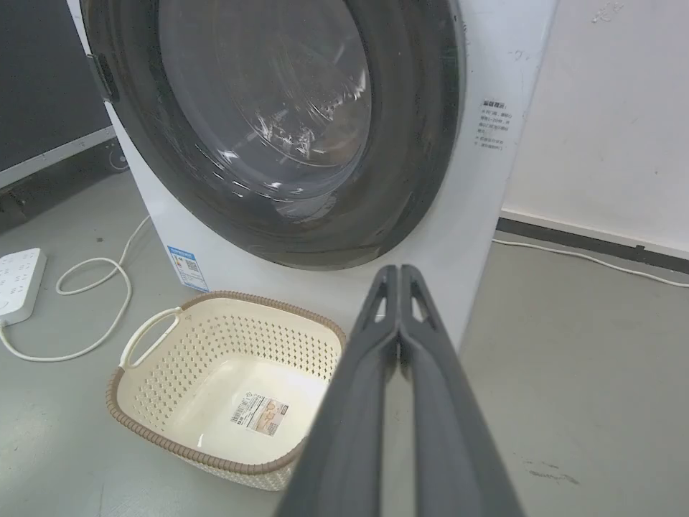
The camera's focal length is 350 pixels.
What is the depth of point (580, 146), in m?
0.825
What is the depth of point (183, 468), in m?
0.517
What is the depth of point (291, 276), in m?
0.610
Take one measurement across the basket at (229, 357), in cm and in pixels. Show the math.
Physical span ≈ 25.6 cm
Edge pixels: (187, 461), (255, 296)
Span in pixels = √((255 - 187)² + (461 - 296)²) = 178 px
